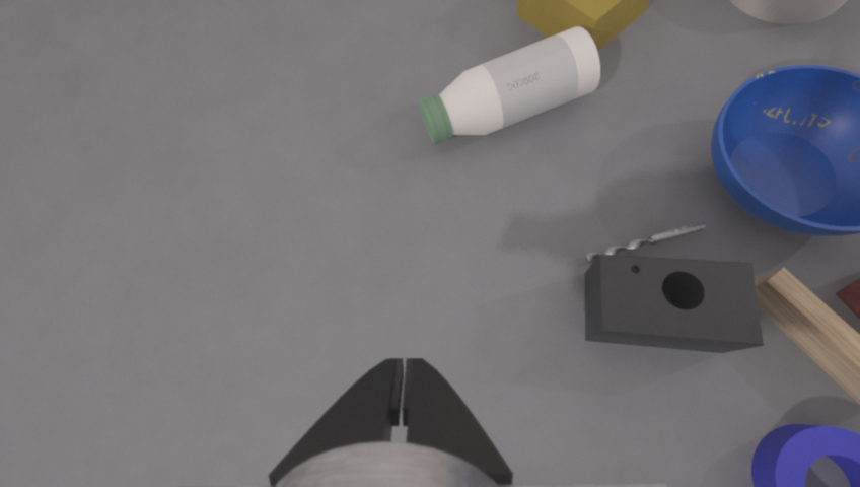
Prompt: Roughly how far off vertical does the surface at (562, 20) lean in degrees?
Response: 0 deg

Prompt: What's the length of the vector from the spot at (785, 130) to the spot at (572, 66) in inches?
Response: 5.6 inches

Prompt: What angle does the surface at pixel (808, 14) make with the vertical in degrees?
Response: 3 deg

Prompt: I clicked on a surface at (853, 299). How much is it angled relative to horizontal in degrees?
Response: 90 deg

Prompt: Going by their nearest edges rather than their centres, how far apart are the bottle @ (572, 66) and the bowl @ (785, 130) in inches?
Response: 2.8 inches

